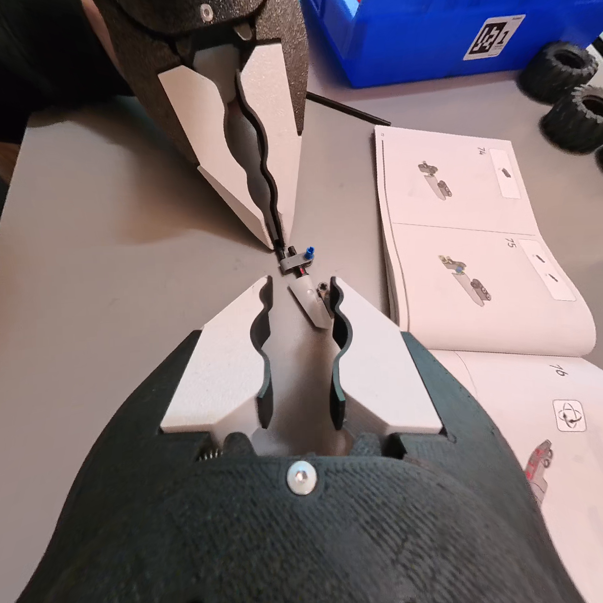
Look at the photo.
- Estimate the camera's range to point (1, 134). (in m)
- roughly 0.203 m
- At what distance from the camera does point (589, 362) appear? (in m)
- roughly 0.161 m
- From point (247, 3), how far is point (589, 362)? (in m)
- roughly 0.275 m
